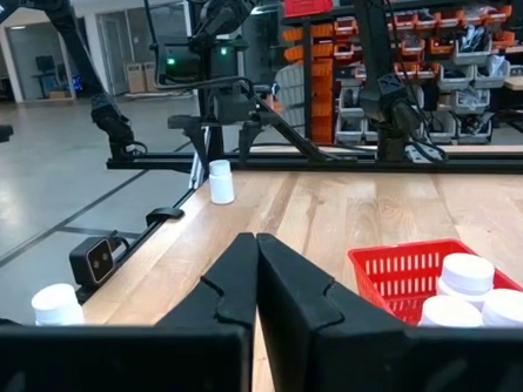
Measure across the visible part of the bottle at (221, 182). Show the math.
Actual span ~ 7.5 cm
Endpoints: (219, 160), (223, 203)
Span in the image = sqrt((223 - 219)**2 + (203 - 160)**2) = 43 px
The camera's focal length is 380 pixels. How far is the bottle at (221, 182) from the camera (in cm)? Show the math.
Depth = focal length * actual span / span in the image = 380 * 7.5 / 43 = 66.3 cm
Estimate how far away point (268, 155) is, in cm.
86.0
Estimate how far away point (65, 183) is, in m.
3.52
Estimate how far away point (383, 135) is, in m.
0.72
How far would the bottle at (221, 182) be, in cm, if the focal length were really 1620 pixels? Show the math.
Depth = focal length * actual span / span in the image = 1620 * 7.5 / 43 = 282.6 cm
